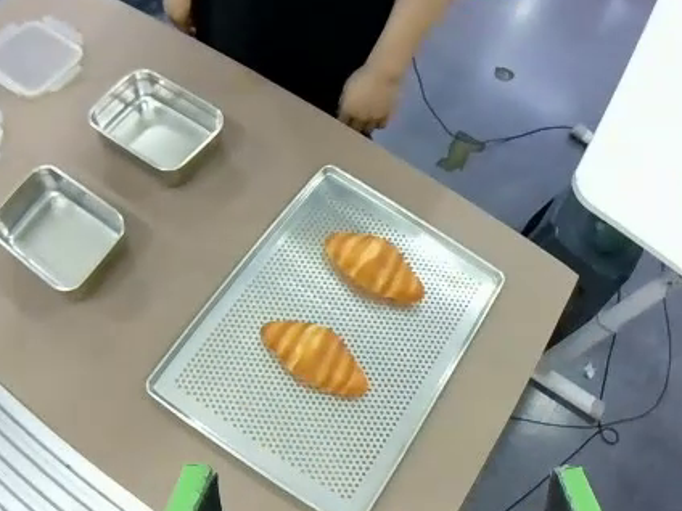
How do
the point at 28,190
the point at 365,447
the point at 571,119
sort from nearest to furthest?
the point at 365,447, the point at 28,190, the point at 571,119

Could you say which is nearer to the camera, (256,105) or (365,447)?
(365,447)

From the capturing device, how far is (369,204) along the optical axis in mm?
829

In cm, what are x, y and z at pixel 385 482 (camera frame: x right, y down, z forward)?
(5.0, 26.7, 64.9)

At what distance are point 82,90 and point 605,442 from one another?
5.433 feet

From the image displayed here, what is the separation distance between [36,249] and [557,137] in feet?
6.30

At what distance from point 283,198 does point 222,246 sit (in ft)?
0.37

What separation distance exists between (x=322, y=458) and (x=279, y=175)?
400mm

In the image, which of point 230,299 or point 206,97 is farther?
point 206,97

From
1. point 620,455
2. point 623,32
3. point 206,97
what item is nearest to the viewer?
point 206,97

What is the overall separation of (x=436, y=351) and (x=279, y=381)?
0.21 meters

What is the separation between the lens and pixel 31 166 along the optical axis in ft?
2.62

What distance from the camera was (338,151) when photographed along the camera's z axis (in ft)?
2.84

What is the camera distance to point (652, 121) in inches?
39.47

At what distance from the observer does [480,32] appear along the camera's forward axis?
2.33 metres

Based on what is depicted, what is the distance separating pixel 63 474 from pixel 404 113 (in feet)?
5.56

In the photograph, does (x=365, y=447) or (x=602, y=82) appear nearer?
(x=365, y=447)

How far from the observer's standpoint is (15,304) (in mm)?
704

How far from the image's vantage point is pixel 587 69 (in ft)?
7.68

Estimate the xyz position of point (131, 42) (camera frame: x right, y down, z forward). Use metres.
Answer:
(-0.364, -0.371, 0.921)

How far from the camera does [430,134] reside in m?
2.04

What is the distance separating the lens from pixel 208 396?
68.3 centimetres

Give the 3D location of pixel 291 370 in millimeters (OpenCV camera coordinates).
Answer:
(-59, 135, 678)
